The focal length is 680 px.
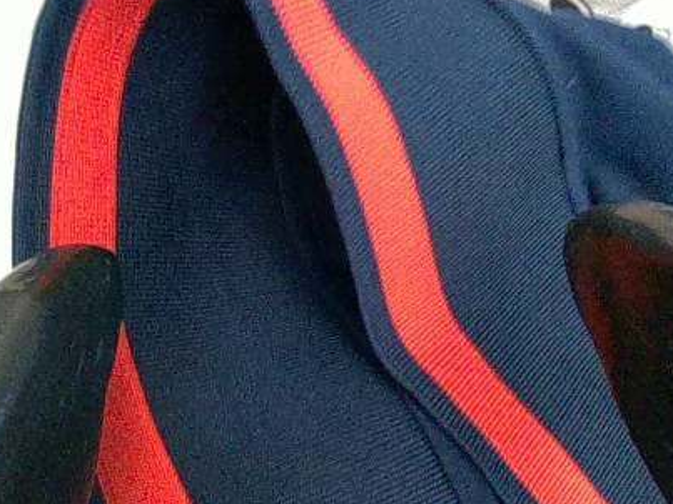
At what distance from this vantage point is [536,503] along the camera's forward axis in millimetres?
108

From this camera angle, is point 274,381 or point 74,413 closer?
point 74,413

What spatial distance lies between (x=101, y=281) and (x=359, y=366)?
0.202 ft

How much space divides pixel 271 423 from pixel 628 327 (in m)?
0.058

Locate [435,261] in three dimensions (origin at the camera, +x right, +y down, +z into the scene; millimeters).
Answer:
(16, 2, 116)

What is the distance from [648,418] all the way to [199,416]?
65mm

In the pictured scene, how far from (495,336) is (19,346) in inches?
3.12

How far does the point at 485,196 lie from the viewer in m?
0.123

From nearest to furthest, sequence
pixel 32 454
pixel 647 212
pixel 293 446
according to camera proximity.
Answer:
pixel 32 454 → pixel 647 212 → pixel 293 446

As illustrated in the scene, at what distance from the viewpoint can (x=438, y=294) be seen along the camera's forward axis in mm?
115

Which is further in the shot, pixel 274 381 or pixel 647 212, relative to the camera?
pixel 274 381

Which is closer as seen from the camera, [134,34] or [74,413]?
[74,413]

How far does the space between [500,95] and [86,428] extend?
9.7 centimetres

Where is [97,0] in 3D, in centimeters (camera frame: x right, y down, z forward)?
(-3.6, -3.8, 10.0)

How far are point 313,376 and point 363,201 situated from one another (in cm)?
3.3

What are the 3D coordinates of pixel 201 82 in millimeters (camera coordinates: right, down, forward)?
(-24, -29, 117)

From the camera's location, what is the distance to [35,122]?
0.102m

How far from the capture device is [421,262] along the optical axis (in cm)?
11.5

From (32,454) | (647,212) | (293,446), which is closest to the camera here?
(32,454)

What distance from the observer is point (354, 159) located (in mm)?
109

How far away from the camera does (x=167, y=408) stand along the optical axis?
0.106 m

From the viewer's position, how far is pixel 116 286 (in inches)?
2.96

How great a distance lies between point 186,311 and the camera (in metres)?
0.113
